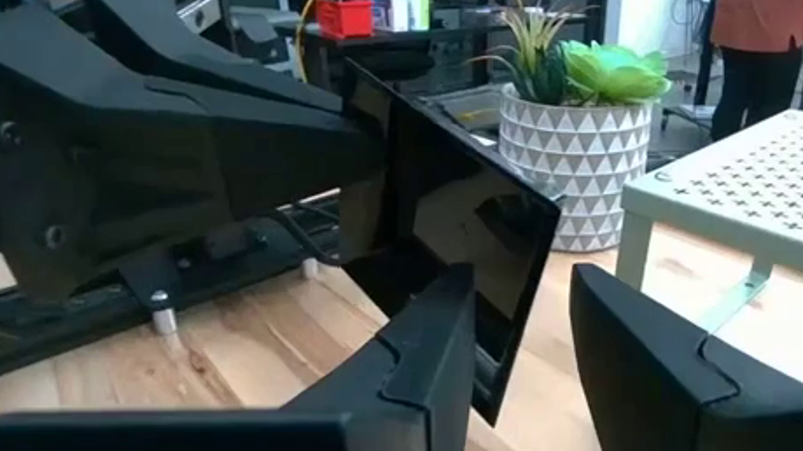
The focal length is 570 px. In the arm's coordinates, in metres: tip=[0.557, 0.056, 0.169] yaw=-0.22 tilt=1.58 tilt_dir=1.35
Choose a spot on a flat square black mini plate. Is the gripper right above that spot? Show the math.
Flat square black mini plate: at (452, 229)
Going straight down, the gripper lands at: (527, 283)
Error right in the image ~ -0.015 m
Error up in the image ~ 0.010 m
Image right, in the arm's axes = (cos(yaw), sin(yaw)) = (cos(-0.22), sin(-0.22)) = (0.976, -0.218)
Image up, in the arm's axes = (-sin(yaw), cos(yaw)) = (0.218, 0.976)
Move = error right * image right + error up * image up = -0.015 * (0.976, -0.218) + 0.010 * (0.218, 0.976) = (-0.012, 0.013) m
New position = tip + move = (0.557, 0.056) + (-0.012, 0.013) = (0.545, 0.069) m
Length of the move = sqrt((-0.012)**2 + 0.013**2) = 0.018 m
Lined up (within 0.02 m)? 0.018 < 0.02, so yes
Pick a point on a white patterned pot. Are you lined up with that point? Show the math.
White patterned pot: at (579, 135)
Going straight down, the gripper lands at: (527, 283)
Error right in the image ~ 0.070 m
Error up in the image ~ 0.333 m
Image right, in the arm's axes = (cos(yaw), sin(yaw)) = (cos(-0.22), sin(-0.22)) = (0.976, -0.218)
Image up, in the arm's axes = (-sin(yaw), cos(yaw)) = (0.218, 0.976)
Move = error right * image right + error up * image up = 0.070 * (0.976, -0.218) + 0.333 * (0.218, 0.976) = (0.141, 0.310) m
New position = tip + move = (0.557, 0.056) + (0.141, 0.310) = (0.698, 0.366) m
Length of the move = sqrt(0.141**2 + 0.310**2) = 0.341 m
Lined up (within 0.02 m)? 0.341 >= 0.02, so no
